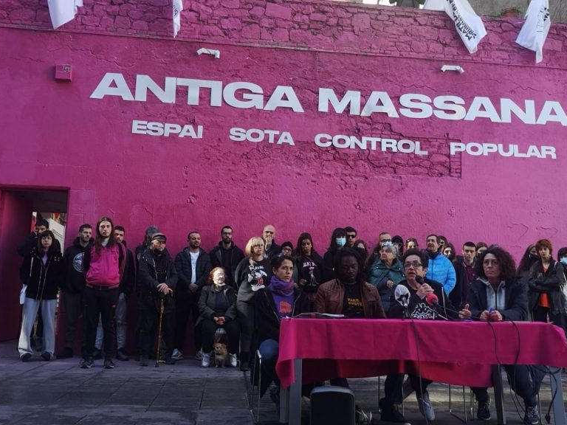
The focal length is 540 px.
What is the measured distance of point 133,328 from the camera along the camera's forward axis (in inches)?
336

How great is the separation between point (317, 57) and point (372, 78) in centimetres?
107

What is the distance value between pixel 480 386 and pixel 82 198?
6.56 meters

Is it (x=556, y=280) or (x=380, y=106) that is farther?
(x=380, y=106)

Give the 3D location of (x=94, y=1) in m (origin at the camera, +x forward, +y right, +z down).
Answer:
(9.28, -3.29, -3.69)

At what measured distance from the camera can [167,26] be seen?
9.36 m

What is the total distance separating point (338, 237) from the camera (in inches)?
320

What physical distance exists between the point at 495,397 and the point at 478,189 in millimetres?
5516

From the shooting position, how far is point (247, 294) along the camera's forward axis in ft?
23.7

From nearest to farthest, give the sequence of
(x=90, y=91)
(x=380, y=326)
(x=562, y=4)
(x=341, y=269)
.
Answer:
(x=380, y=326) → (x=341, y=269) → (x=90, y=91) → (x=562, y=4)

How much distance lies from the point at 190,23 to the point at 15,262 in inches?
203

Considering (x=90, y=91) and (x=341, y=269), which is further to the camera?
(x=90, y=91)

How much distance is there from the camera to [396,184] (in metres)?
9.49

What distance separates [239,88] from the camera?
9.41 metres

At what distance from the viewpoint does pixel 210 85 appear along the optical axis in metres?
9.33

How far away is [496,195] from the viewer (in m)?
9.65

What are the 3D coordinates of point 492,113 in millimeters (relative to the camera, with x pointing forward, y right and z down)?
(9965, 3841, -1816)

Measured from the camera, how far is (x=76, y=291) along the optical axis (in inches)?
305

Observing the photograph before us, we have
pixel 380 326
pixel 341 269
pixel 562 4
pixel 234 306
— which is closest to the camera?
pixel 380 326

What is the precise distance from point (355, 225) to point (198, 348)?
11.0ft

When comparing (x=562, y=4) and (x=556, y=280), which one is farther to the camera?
(x=562, y=4)

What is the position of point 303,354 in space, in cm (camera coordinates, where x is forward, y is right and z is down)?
(407, 15, 108)

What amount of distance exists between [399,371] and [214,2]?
7.47 meters
